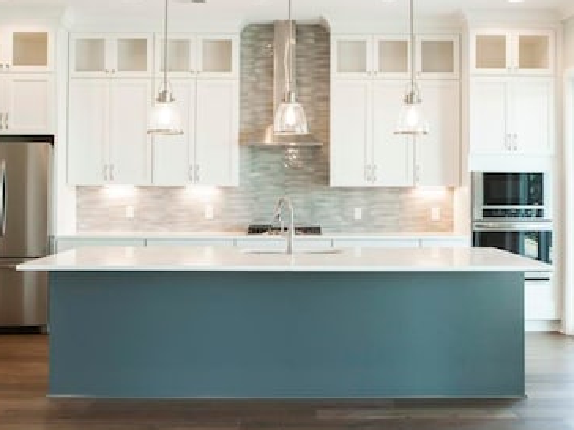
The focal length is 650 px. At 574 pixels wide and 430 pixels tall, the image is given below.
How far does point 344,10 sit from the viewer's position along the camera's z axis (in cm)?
564

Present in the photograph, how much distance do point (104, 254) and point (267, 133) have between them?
2368 mm

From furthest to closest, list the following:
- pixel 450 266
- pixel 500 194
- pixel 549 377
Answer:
pixel 500 194 > pixel 549 377 > pixel 450 266

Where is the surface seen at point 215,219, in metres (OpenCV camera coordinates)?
(-0.69, 0.04, 6.34)

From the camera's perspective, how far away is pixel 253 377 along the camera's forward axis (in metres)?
3.90

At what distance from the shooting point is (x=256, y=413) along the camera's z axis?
3697 millimetres

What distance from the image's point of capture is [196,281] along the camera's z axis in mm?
3876

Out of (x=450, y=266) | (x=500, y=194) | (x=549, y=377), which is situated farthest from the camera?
(x=500, y=194)

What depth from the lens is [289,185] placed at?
630 cm

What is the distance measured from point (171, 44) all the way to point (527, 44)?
130 inches

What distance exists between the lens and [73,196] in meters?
6.27

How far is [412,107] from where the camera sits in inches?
155

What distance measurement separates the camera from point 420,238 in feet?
18.9

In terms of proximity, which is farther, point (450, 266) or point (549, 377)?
point (549, 377)

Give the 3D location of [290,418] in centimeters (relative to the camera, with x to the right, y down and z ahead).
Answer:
(2, 111, 362)

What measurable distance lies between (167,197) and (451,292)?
3348mm

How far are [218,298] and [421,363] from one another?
4.14ft

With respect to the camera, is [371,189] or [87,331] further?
[371,189]

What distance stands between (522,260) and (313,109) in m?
3.07

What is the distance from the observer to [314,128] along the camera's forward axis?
6.27 metres

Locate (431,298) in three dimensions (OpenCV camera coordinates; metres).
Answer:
(0.86, 0.49, 3.86)

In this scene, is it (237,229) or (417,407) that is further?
(237,229)

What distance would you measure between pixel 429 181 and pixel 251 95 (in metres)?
1.89
